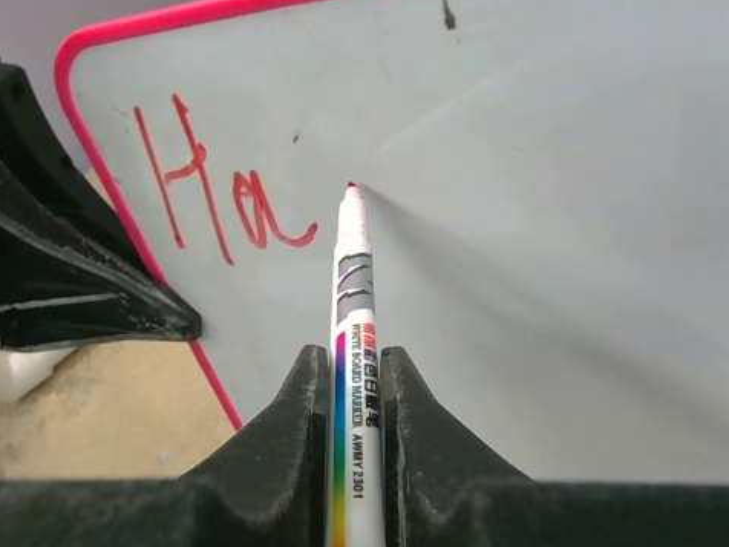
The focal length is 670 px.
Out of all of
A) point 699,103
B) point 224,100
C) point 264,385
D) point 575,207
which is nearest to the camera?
point 699,103

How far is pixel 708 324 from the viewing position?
0.634ft

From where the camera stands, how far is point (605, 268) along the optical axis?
196mm

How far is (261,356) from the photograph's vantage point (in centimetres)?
28.3

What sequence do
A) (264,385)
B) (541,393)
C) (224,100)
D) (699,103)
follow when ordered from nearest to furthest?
(699,103)
(224,100)
(541,393)
(264,385)

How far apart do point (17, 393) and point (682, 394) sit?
513 mm

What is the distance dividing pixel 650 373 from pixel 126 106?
0.640ft

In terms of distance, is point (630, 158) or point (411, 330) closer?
point (630, 158)

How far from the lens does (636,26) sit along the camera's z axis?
0.156 m

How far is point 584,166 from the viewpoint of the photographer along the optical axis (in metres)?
0.180

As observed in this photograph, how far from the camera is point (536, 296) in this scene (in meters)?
0.211

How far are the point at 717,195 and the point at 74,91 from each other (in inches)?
8.12

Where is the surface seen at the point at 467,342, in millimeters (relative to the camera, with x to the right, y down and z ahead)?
(36, 24, 234)

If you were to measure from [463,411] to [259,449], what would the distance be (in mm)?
166

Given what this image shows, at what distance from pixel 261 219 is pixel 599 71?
12.3cm

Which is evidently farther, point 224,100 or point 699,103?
point 224,100

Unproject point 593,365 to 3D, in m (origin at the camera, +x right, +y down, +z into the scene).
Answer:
(0.075, 0.030, 0.218)

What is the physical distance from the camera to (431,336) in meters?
0.238

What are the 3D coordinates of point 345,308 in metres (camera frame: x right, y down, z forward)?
(-0.004, 0.008, 0.153)

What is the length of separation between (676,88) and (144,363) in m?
0.455

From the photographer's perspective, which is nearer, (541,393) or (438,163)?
(438,163)

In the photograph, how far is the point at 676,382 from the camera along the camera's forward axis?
8.25 inches

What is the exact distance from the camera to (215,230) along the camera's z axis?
24.8 cm
